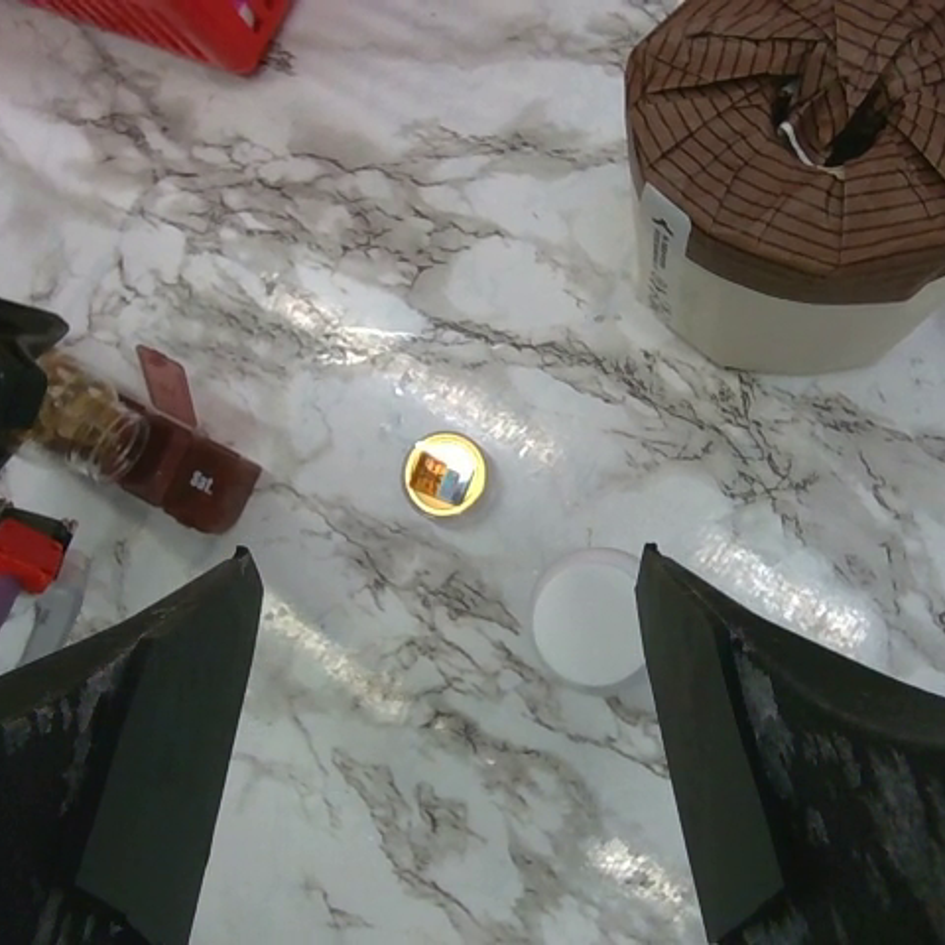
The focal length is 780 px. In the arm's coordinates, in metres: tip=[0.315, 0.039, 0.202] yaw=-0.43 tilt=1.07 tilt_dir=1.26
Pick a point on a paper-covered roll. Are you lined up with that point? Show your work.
Paper-covered roll: pixel (833, 152)
Where the gripper would land if lowered straight down: (529, 595)
Gap right in the picture ~ 0.100 m
Gap up in the picture ~ 0.130 m
Picture right, in the arm's axes = (cos(yaw), sin(yaw)) = (cos(-0.43), sin(-0.43)) = (0.909, -0.417)
Picture up, in the arm's axes = (-sin(yaw), cos(yaw)) = (0.417, 0.909)
Move = gap right * picture right + gap up * picture up = 0.100 * (0.909, -0.417) + 0.130 * (0.417, 0.909) = (0.145, 0.076) m
Target = tip + move = (0.315, 0.039) + (0.145, 0.076) = (0.460, 0.115) m
Distance to move = sqrt(0.145**2 + 0.076**2) = 0.164 m
Lined up (within 0.02 m)? 0.164 >= 0.02, so no
